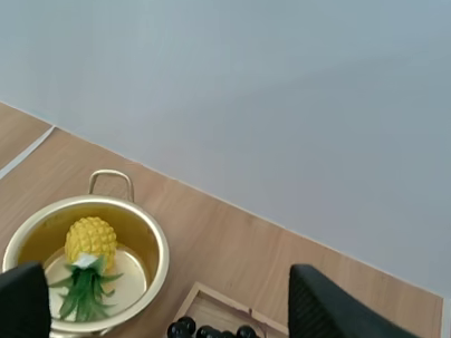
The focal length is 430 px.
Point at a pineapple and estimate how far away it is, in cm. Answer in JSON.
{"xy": [92, 240], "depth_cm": 47.7}
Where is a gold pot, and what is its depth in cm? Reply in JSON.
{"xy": [39, 239], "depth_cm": 48.4}
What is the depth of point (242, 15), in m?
0.432
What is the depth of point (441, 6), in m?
0.351
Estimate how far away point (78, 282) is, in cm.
46.0
